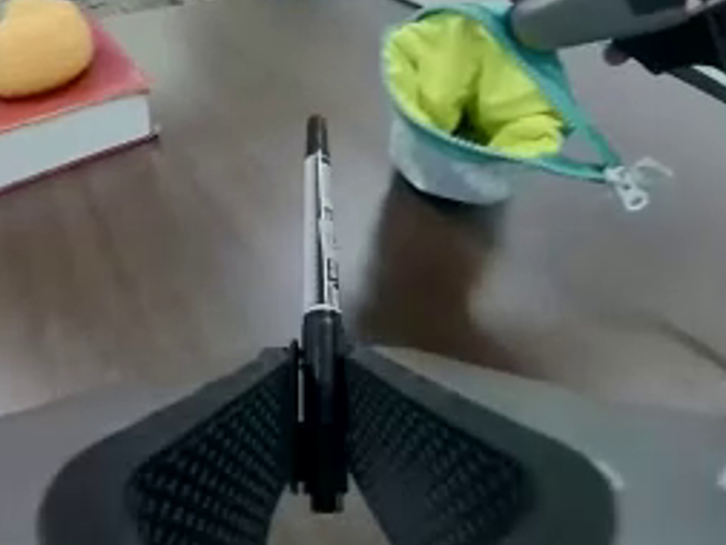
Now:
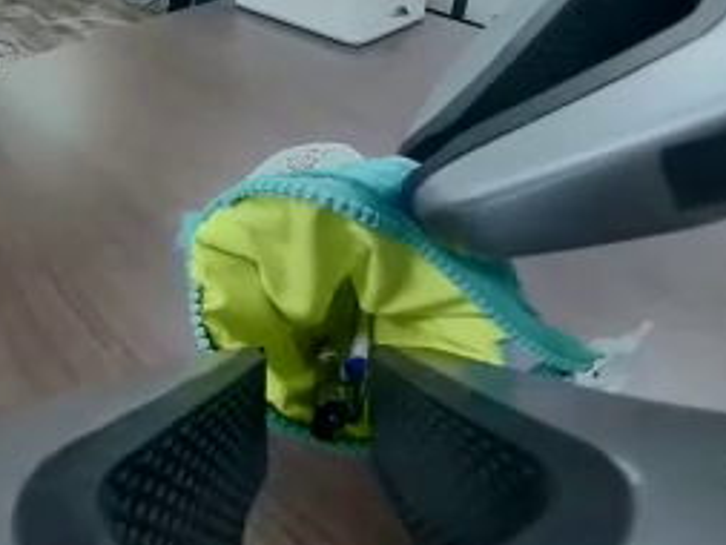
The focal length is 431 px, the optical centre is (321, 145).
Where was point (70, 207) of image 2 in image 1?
[270, 97]
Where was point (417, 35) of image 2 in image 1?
hidden
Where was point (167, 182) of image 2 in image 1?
[344, 93]
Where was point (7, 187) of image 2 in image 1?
[213, 79]
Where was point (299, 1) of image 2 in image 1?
out of view
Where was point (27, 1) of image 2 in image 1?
out of view
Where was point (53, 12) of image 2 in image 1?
out of view
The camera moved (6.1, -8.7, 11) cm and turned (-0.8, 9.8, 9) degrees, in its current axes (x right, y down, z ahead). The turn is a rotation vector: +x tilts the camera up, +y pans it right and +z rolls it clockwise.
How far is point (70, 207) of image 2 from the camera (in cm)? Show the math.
In image 1: (270, 97)
Lens distortion: too large to triangulate
Depth by eye ≈ 29.9 cm
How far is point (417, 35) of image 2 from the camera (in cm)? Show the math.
In image 1: hidden, so can't triangulate
Depth by eye ≈ 63.6 cm
